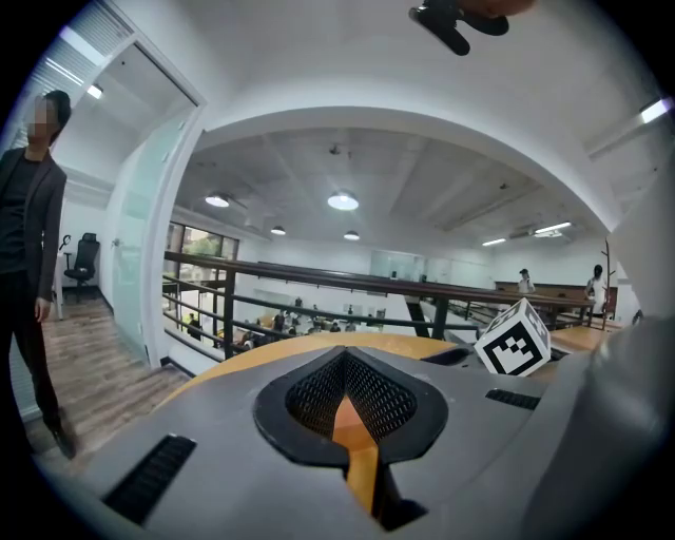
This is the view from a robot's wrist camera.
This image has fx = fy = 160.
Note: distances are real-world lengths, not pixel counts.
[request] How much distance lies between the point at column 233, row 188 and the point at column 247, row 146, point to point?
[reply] 1.89 metres
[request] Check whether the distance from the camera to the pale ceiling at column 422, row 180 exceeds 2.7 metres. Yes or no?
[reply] yes
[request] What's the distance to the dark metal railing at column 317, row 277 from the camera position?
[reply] 0.83 metres
